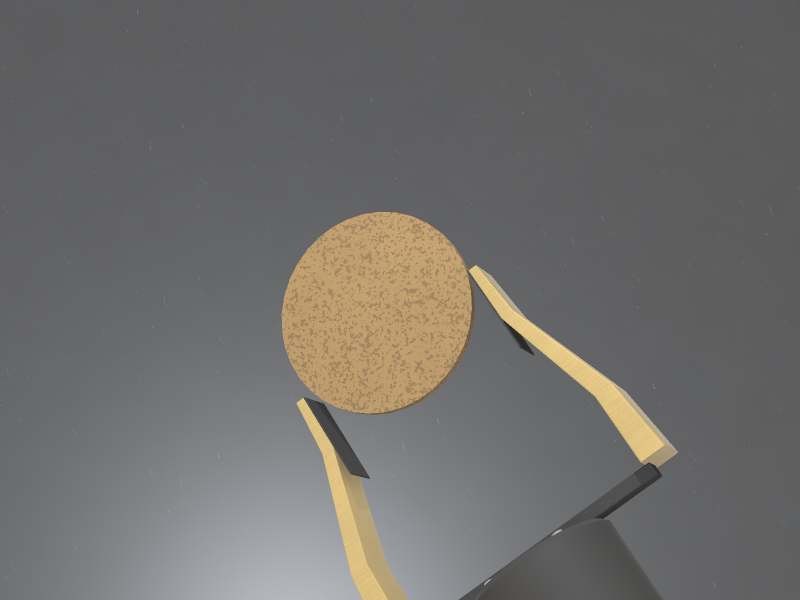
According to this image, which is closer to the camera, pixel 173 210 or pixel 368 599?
pixel 368 599

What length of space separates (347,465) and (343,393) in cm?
3.4

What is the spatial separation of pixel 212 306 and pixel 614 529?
1.05 metres

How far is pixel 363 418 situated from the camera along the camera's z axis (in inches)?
61.09

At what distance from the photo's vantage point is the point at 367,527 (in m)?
0.68

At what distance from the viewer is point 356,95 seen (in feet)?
5.92

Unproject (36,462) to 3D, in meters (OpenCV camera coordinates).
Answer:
(-0.356, 0.159, 1.535)

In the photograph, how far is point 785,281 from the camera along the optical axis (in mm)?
1631

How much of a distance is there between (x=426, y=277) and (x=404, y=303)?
0.01 metres

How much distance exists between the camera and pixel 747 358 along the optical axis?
5.176 ft

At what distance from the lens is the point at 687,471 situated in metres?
1.50

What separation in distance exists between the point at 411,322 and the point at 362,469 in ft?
0.22

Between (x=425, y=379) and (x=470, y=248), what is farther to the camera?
(x=470, y=248)

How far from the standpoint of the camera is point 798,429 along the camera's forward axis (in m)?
1.53

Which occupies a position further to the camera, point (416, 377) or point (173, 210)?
point (173, 210)

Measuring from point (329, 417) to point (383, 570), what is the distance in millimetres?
73

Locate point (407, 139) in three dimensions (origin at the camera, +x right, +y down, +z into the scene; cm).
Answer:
(0.8, -18.1, 176.2)

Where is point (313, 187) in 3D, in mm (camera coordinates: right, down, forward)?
(-95, -124, 1726)

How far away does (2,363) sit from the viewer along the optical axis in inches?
63.16

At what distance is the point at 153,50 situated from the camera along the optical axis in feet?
6.09

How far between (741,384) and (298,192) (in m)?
0.52
